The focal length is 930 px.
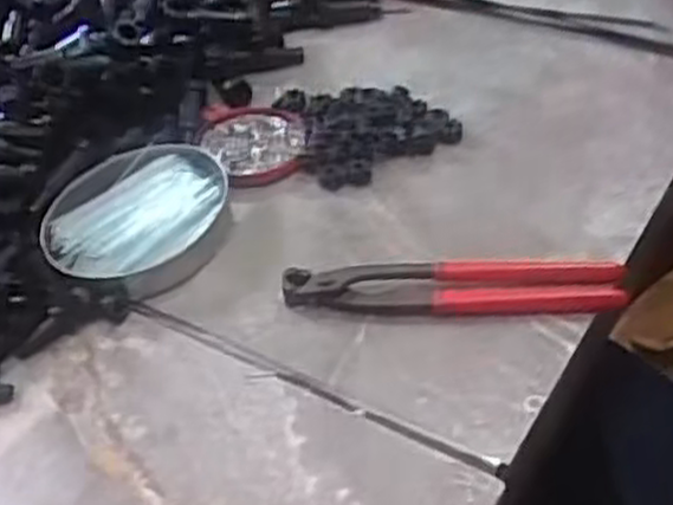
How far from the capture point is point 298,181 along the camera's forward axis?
65.3 centimetres

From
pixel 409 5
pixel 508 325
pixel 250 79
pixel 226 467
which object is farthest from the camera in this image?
pixel 409 5

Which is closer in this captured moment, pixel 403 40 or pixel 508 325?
pixel 508 325

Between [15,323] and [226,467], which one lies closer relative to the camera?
[226,467]

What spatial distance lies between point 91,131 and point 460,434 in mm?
342

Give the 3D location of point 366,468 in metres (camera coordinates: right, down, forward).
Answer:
(0.015, 0.112, 0.479)

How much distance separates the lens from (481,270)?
1.845 ft

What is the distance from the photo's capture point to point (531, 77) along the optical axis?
719mm

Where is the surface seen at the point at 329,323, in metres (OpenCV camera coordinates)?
(-0.004, 0.042, 0.553)

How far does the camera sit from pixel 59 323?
561 millimetres

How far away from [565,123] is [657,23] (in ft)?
0.52

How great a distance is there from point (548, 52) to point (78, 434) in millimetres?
463

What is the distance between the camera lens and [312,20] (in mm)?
798

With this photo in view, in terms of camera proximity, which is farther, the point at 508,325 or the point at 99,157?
the point at 99,157

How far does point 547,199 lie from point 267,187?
19.1cm

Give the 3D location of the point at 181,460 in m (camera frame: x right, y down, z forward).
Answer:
(-0.082, 0.111, 0.493)

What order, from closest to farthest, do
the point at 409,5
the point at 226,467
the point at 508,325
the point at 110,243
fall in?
the point at 226,467 < the point at 508,325 < the point at 110,243 < the point at 409,5

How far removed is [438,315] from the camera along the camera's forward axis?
1.774 feet

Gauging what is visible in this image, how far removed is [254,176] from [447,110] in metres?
0.15

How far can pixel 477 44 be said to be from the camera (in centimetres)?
75.1

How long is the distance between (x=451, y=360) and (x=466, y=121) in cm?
22.4

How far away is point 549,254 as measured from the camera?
1.881 feet

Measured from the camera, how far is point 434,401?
0.51 meters
